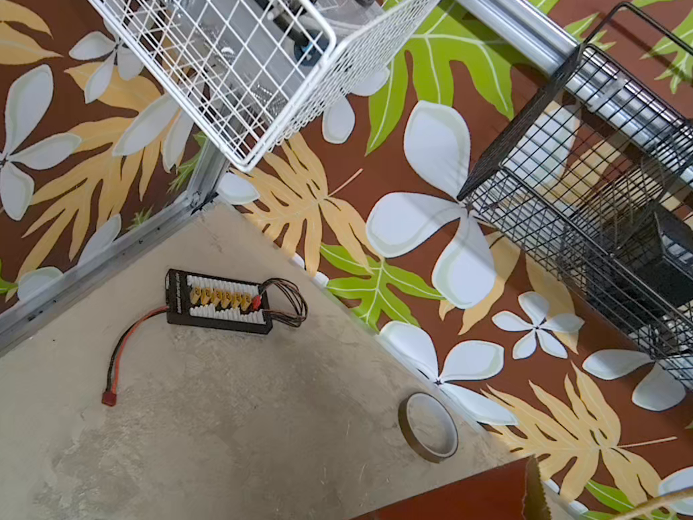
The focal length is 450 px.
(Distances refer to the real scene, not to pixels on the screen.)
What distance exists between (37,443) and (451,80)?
1.825ft

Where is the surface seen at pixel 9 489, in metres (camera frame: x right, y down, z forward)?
(-0.283, 0.181, 0.317)

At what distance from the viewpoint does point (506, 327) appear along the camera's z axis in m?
0.668

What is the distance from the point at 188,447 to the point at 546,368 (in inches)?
19.17

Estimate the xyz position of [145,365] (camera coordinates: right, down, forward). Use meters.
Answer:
(-0.221, 0.108, 0.456)

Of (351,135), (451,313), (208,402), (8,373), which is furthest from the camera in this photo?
(451,313)

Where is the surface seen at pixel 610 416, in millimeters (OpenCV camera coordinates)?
(335, 197, 675)

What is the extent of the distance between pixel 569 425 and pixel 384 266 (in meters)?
0.327

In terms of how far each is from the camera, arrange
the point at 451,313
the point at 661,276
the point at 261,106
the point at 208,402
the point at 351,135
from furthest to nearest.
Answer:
the point at 451,313
the point at 351,135
the point at 208,402
the point at 661,276
the point at 261,106

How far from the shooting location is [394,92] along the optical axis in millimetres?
583

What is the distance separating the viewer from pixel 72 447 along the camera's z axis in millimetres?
365

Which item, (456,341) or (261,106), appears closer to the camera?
(261,106)

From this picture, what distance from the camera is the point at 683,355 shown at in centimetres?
45.8

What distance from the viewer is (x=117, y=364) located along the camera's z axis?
1.420 ft

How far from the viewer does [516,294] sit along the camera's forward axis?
643 mm

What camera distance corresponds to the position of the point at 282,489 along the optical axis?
46.8 cm

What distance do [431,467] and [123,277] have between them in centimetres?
45.8

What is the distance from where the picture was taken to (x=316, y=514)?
1.567 ft

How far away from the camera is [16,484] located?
322mm

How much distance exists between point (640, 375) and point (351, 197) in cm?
40.9

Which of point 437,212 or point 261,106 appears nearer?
point 261,106

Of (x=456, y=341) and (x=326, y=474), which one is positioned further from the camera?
(x=456, y=341)

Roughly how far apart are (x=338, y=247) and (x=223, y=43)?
19.15 inches
